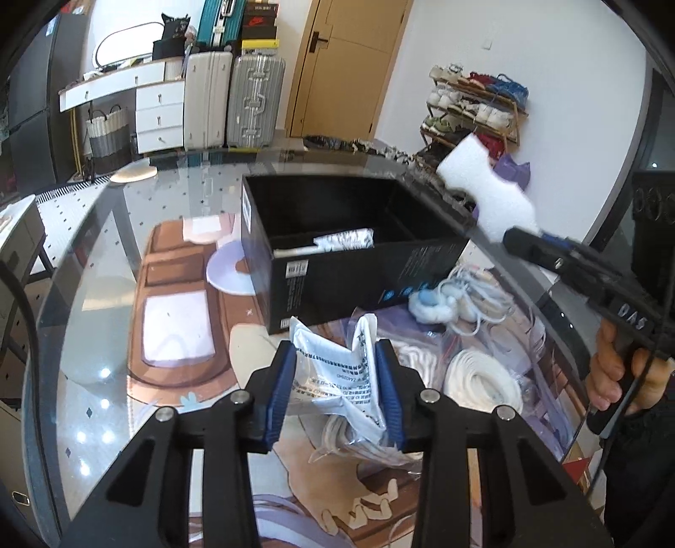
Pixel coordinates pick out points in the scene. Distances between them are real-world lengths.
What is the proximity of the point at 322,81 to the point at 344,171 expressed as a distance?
1.99 meters

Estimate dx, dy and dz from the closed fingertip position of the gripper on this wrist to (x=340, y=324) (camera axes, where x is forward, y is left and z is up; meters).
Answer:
(0.077, -0.003, -0.001)

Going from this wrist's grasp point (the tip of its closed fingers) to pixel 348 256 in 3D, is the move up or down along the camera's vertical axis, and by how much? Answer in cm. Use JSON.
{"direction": "up", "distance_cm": 4.9}

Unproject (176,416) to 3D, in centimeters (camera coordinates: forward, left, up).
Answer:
(6.4, 5.2, -4.4)

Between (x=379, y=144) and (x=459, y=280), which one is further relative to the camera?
(x=379, y=144)

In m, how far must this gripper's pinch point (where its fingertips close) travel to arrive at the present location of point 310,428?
0.06

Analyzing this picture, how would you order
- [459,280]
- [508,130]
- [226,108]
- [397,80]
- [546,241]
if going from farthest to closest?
[397,80]
[226,108]
[508,130]
[459,280]
[546,241]

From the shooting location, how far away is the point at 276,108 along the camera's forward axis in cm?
146.5

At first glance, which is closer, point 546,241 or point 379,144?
point 546,241

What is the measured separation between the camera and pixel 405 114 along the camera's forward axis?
6.510 feet

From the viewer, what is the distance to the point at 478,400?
15.6cm

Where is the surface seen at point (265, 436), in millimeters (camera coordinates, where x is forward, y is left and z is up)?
(66, 21, -47)

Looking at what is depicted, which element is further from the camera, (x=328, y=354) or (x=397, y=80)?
(x=397, y=80)

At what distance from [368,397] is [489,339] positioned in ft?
0.63

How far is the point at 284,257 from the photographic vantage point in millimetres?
139

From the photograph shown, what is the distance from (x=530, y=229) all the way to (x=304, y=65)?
2381mm

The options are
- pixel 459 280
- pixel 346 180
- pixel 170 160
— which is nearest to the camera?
pixel 459 280

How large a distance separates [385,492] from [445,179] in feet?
0.67

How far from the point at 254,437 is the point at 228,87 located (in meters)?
1.87

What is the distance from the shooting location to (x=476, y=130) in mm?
1236

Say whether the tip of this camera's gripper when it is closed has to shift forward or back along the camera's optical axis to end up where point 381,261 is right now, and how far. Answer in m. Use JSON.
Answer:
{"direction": "forward", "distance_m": 0.047}

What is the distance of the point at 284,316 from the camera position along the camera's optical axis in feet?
0.57

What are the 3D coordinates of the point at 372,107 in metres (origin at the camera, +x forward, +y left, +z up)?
(2.175, -0.360, 1.738)

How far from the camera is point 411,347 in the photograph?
18.4 centimetres

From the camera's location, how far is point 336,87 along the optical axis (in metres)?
1.90

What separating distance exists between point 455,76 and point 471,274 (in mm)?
1718

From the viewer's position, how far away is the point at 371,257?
17.0 cm
